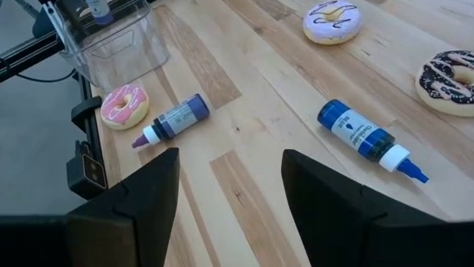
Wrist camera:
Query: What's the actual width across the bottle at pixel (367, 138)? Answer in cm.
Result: The bottle at pixel (367, 138): about 3.3 cm.
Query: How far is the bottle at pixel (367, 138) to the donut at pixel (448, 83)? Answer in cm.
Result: That's roughly 11.3 cm.
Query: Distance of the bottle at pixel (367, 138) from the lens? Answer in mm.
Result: 291 mm or so.
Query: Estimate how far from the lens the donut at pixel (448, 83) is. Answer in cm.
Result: 30.3 cm or so.
